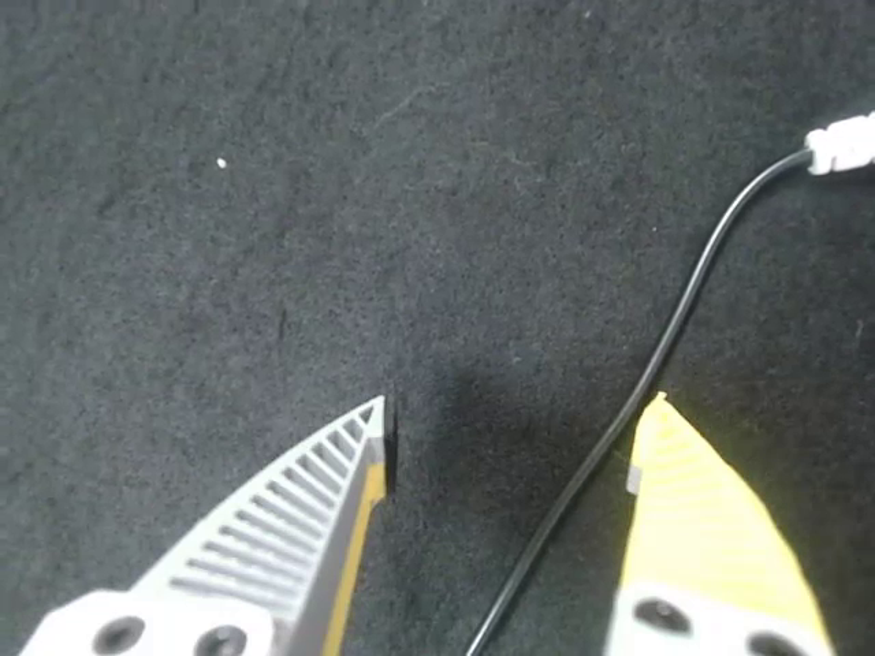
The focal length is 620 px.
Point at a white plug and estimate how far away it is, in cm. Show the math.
Position in the image: (840, 144)
Edges: (837, 122), (847, 170)
Apparent span = √((847 - 837)² + (170 - 122)²) = 49 px
Real span ≈ 1.0 cm
Distance = focal length × real span / apparent span = 620 × 1.0 / 49 = 12.7 cm
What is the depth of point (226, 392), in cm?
14.8
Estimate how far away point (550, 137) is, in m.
0.138
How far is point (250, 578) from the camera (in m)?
0.080
